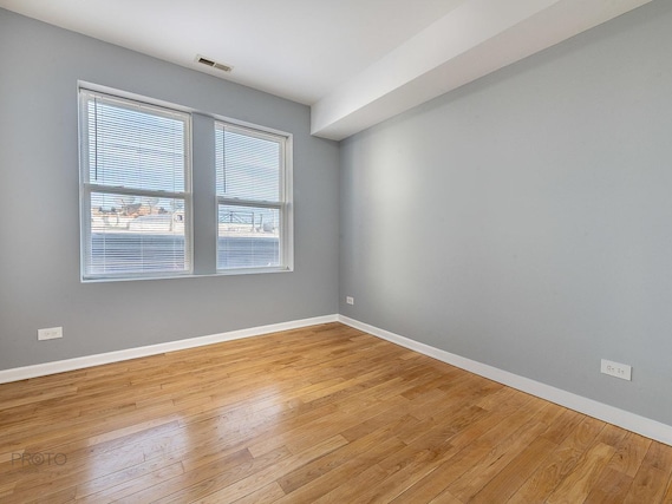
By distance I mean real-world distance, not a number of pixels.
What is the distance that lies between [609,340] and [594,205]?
0.88m

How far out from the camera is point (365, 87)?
3.13m

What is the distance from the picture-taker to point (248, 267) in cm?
380

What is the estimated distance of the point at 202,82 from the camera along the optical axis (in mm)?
3307

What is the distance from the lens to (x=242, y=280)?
3.64 metres

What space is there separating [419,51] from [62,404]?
3822 millimetres

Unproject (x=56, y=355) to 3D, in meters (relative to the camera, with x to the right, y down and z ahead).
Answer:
(-2.40, 0.90, 2.72)

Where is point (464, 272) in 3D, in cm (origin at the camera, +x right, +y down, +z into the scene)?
(119, 19, 273)

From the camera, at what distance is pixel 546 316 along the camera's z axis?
85.3 inches

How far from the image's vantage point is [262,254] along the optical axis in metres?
3.91

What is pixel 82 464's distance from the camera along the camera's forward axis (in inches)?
62.8

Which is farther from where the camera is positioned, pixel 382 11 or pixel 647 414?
pixel 382 11

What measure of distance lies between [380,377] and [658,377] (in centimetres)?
178

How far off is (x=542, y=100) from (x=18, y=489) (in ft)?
12.4

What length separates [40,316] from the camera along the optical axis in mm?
2661

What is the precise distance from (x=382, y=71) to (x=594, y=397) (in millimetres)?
3169

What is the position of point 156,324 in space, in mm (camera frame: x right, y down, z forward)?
(-1792, 725, 3125)

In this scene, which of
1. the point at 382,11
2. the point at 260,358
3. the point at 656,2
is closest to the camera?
the point at 656,2

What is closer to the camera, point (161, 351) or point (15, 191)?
point (15, 191)

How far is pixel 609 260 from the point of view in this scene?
6.10 ft

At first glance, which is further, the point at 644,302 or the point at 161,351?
the point at 161,351

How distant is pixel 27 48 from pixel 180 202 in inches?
62.3

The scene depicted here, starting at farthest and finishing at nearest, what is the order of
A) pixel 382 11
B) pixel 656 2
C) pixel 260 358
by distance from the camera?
pixel 260 358, pixel 382 11, pixel 656 2
